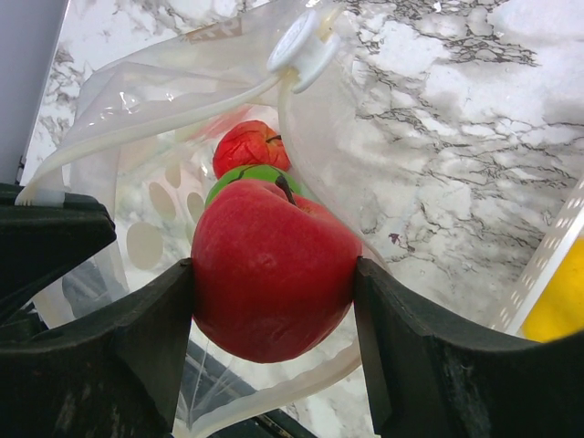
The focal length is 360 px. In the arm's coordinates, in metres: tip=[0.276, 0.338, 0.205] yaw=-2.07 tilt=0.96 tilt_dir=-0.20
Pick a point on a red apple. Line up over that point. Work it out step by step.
Red apple: at (275, 257)
Spot straight below the gripper: (280, 268)
Gap right in the picture ≈ 0.011 m
Gap up in the picture ≈ 0.006 m
Picture right, in the arm's axes = (cos(yaw), sin(yaw)) = (cos(-2.07), sin(-2.07)) = (-0.479, -0.878)
Picture up, in the arm's axes = (-sin(yaw), cos(yaw)) = (0.878, -0.479)
Move = gap right × picture right + gap up × picture up = 0.011 × (-0.479, -0.878) + 0.006 × (0.878, -0.479) = (0.000, -0.013) m
Target = tip + move = (0.276, 0.338) + (0.000, -0.013) = (0.276, 0.325) m
Distance to move = √(0.000² + (-0.013)²) = 0.013 m
Lined up to begin with (within 0.02 m)? 0.013 < 0.02, so yes
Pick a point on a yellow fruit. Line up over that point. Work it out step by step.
Yellow fruit: at (557, 317)
Spot straight below the gripper: (280, 268)
Gap right in the picture ≈ 0.127 m
Gap up in the picture ≈ -0.043 m
Picture right, in the arm's axes = (cos(yaw), sin(yaw)) = (cos(-2.07), sin(-2.07)) = (-0.479, -0.878)
Picture up, in the arm's axes = (-sin(yaw), cos(yaw)) = (0.878, -0.479)
Move = gap right × picture right + gap up × picture up = 0.127 × (-0.479, -0.878) + (-0.043) × (0.878, -0.479) = (-0.099, -0.091) m
Target = tip + move = (0.276, 0.338) + (-0.099, -0.091) = (0.177, 0.247) m
Distance to move = √((-0.099)² + (-0.091)²) = 0.134 m
Lined up to begin with (within 0.02 m)? 0.134 ≥ 0.02, so no
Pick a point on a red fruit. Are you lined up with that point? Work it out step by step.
Red fruit: at (250, 143)
Spot straight below the gripper: (280, 268)
Gap right in the picture ≈ -0.081 m
Gap up in the picture ≈ 0.087 m
Picture right, in the arm's axes = (cos(yaw), sin(yaw)) = (cos(-2.07), sin(-2.07)) = (-0.479, -0.878)
Picture up, in the arm's axes = (-sin(yaw), cos(yaw)) = (0.878, -0.479)
Move = gap right × picture right + gap up × picture up = -0.081 × (-0.479, -0.878) + 0.087 × (0.878, -0.479) = (0.115, 0.029) m
Target = tip + move = (0.276, 0.338) + (0.115, 0.029) = (0.391, 0.367) m
Distance to move = √(0.115² + 0.029²) = 0.119 m
Lined up (within 0.02 m)? 0.119 ≥ 0.02, so no
